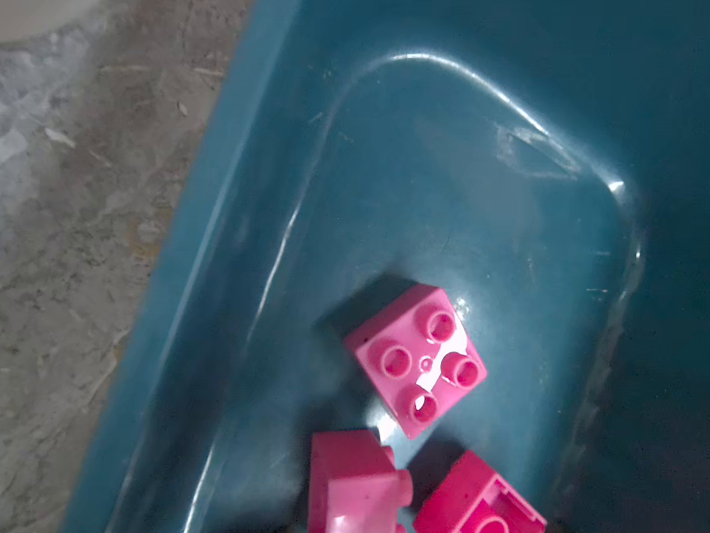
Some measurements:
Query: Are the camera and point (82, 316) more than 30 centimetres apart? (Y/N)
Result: N
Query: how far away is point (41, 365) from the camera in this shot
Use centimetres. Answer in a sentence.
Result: Judging by eye, point (41, 365) is 12.3 centimetres from the camera.
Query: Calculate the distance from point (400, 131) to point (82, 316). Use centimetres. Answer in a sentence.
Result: The estimated distance from point (82, 316) to point (400, 131) is 10.2 centimetres.
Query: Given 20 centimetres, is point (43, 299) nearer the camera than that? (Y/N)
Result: Y
